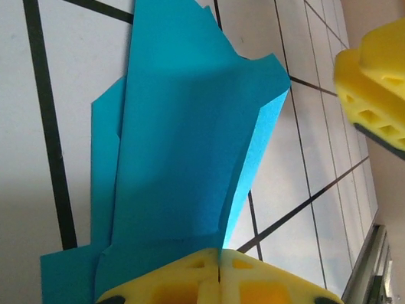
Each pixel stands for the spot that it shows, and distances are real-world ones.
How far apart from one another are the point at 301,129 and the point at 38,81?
21.3 centimetres

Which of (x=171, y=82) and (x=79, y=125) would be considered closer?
(x=79, y=125)

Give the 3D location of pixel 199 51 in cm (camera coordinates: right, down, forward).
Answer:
(-0.1, -4.4, 13.2)

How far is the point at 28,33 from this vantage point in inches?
3.09

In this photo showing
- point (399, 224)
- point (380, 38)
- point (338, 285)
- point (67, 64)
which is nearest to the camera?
point (67, 64)

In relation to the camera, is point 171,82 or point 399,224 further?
point 399,224

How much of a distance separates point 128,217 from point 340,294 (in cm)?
25.7

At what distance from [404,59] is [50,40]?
112 mm

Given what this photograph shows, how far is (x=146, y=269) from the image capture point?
0.297 feet

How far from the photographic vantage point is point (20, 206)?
7.1cm

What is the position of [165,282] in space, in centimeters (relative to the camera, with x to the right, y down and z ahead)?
(-0.9, 3.1, 7.1)

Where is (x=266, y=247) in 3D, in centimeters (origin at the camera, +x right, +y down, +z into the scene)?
(3.5, 5.3, 16.6)

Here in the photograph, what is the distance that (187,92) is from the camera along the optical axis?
12.0 centimetres

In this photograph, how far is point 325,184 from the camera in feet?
0.932

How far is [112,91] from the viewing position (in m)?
0.097

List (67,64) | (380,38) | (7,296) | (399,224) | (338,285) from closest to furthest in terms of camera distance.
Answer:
(7,296) < (67,64) < (380,38) < (338,285) < (399,224)

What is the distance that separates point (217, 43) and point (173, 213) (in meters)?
0.085

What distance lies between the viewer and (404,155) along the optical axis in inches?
5.92

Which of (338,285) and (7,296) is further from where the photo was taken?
(338,285)

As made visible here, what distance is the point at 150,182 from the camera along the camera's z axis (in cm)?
10.1

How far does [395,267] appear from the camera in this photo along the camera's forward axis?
0.604 meters

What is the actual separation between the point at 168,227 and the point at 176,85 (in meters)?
0.053
